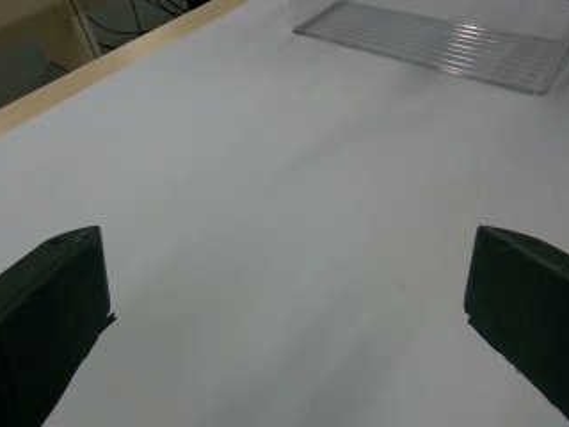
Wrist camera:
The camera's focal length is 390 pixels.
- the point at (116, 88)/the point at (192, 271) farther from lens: The point at (116, 88)
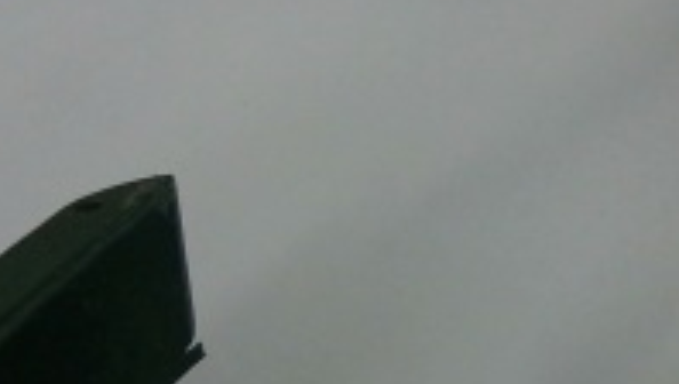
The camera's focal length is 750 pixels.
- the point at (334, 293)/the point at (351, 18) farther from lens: The point at (351, 18)
